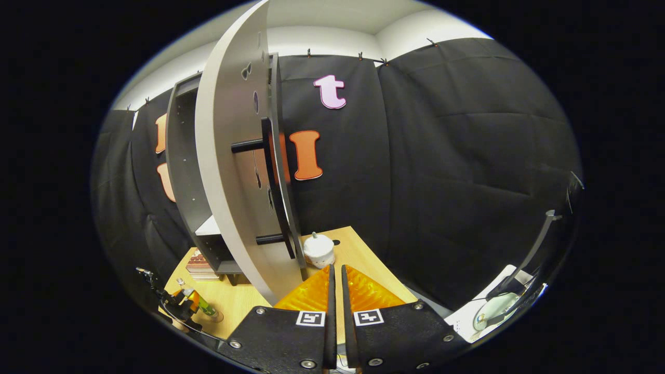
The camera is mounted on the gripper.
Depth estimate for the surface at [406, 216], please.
That's 45 cm.
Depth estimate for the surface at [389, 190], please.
That's 50 cm.
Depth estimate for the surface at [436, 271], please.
That's 36 cm.
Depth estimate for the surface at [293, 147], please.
That's 40 cm.
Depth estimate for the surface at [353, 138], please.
That's 44 cm.
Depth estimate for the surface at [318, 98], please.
That's 39 cm.
